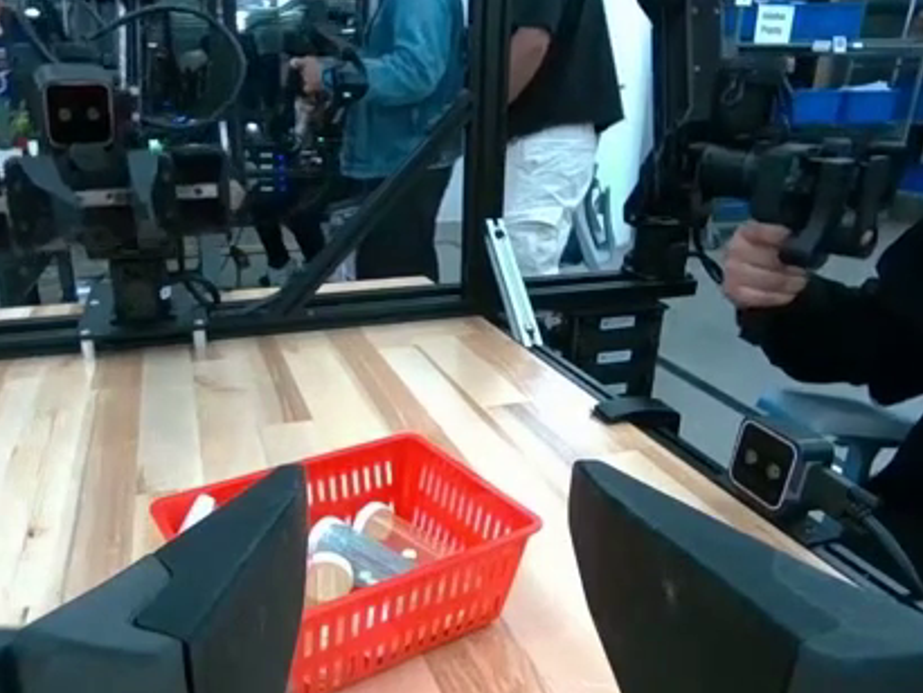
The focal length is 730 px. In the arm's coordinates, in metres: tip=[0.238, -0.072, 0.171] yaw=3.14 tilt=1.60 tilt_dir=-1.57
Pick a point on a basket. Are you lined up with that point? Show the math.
Basket: pixel (401, 617)
Going straight down, the gripper lands: below the image
Gap right in the image ≈ 0.000 m
Gap up in the image ≈ 0.164 m
Image right, in the arm's axes = (cos(yaw), sin(yaw)) = (cos(3.14), sin(3.14)) = (-1.000, 0.002)
Image up, in the arm's axes = (-sin(yaw), cos(yaw)) = (-0.002, -1.000)
Move = gap right × image right + gap up × image up = 0.000 × (-1.000, 0.002) + 0.164 × (-0.002, -1.000) = (0.000, -0.164) m
Target = tip + move = (0.238, -0.072) + (0.000, -0.164) = (0.238, -0.236) m
Distance to move = √(0.000² + (-0.164)²) = 0.164 m
Lined up (within 0.02 m)? 0.164 ≥ 0.02, so no
